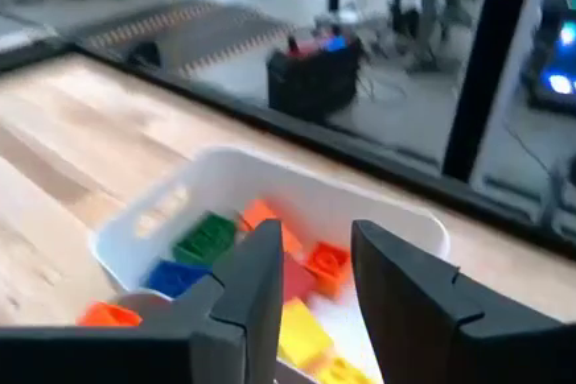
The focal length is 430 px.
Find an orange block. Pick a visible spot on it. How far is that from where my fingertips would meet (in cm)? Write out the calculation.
Where the fingertips would meet: at (324, 238), depth ≈ 10.9 cm
Orange block: at (326, 265), depth ≈ 31.8 cm
Forward = object depth − fingertip depth = 31.8 − 10.9 = 20.9 cm
Right of the fingertips ≈ 2.2 cm
Down from the fingertips ≈ 5.6 cm
Straight-line distance = √(forward² + right² + down²) = √(20.9² + 2.2² + 5.6²) = 21.7 cm
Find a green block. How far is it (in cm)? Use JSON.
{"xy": [206, 242], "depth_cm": 33.9}
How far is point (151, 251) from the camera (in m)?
0.312
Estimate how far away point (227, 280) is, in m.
0.072
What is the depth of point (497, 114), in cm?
140.7
